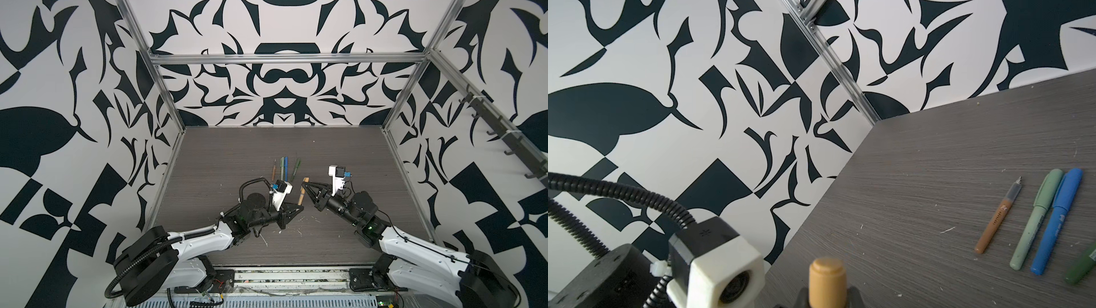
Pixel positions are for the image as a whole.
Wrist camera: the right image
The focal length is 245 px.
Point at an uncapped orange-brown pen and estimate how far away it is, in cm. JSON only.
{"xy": [997, 217], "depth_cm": 32.7}
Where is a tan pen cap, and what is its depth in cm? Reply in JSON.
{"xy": [827, 275], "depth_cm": 7.7}
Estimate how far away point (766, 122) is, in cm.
74.6
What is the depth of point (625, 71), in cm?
58.7
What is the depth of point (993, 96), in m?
0.523
